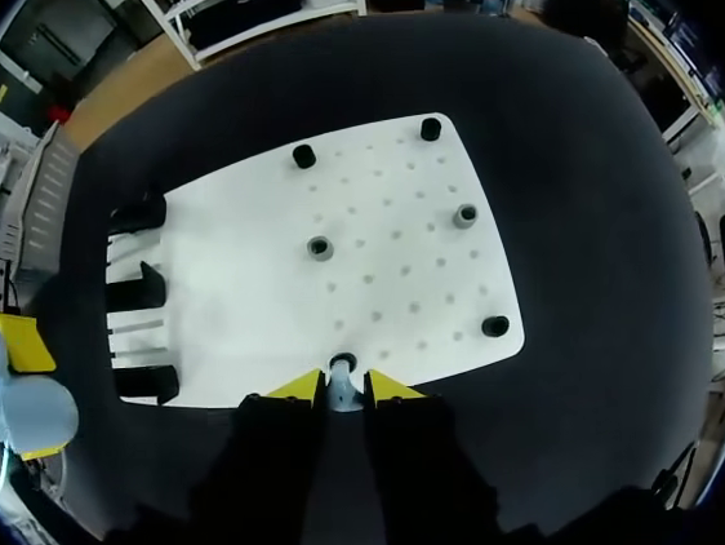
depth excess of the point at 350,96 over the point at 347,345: 3.4 cm
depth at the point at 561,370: 12.9 cm
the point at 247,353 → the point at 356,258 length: 8.2 cm
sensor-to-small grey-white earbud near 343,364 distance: 11.4 cm
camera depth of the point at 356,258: 14.7 cm
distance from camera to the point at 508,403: 12.9 cm
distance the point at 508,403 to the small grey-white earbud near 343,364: 10.1 cm
